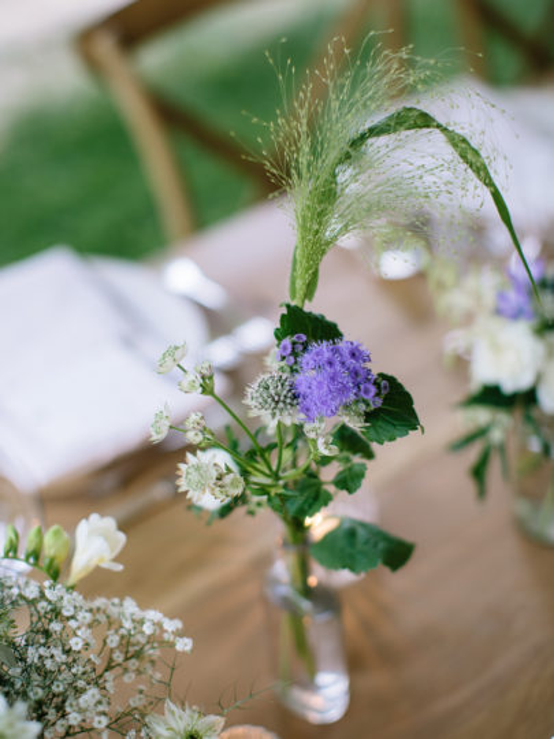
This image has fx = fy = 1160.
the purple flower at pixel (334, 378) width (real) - 4.3 centimeters.
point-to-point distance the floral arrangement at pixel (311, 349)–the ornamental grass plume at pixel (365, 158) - 10.8 centimeters.
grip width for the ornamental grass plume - 10.9 centimeters.
